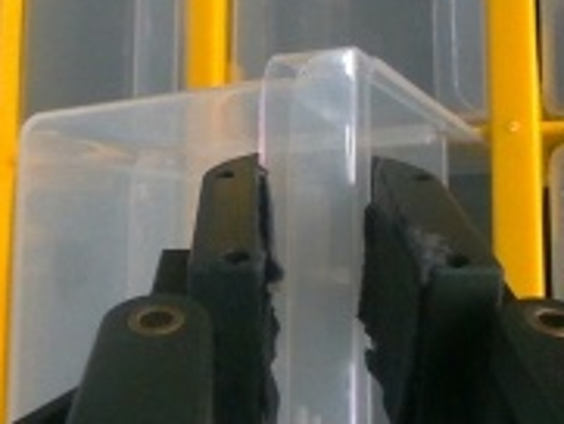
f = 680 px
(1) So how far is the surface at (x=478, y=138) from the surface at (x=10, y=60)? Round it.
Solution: ~0.18 m.
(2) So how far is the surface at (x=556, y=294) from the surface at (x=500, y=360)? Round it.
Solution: ~0.12 m.
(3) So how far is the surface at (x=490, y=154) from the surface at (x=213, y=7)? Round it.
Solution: ~0.10 m.
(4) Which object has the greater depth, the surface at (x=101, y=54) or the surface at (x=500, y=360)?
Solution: The surface at (x=101, y=54).
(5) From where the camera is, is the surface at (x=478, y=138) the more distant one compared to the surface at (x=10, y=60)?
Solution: No.
